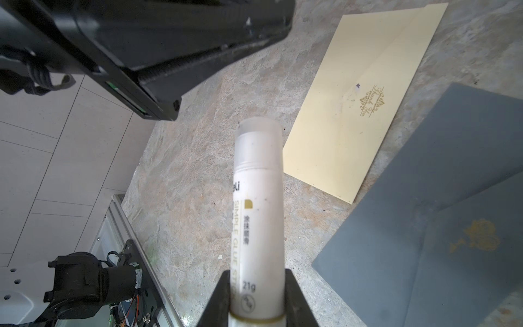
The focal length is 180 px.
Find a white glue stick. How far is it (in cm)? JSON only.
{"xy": [259, 192], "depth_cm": 7.6}
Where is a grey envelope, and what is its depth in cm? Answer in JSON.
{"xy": [459, 206], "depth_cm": 15.4}
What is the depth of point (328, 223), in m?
0.212
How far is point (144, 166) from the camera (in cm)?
52.2
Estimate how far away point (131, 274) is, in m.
0.379
